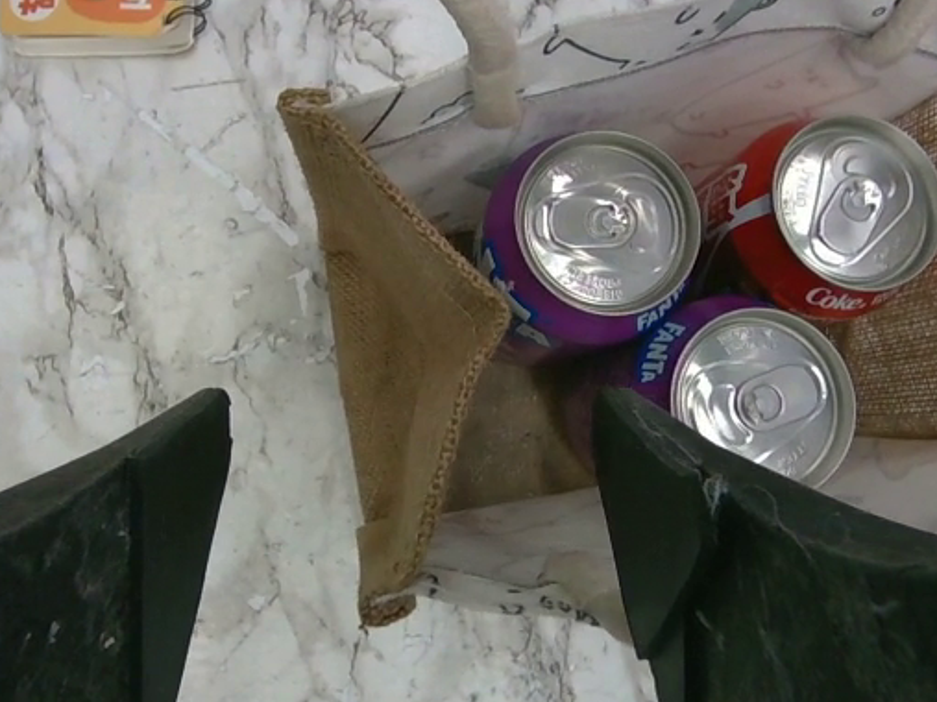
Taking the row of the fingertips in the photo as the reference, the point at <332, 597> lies below it.
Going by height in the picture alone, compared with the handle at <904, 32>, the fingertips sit lower.
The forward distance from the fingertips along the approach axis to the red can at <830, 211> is 0.074 metres.
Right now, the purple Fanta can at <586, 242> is 0.081 metres from the gripper tips.
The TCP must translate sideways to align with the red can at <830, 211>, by 0.120 metres right.
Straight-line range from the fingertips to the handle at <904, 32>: 0.164 metres.
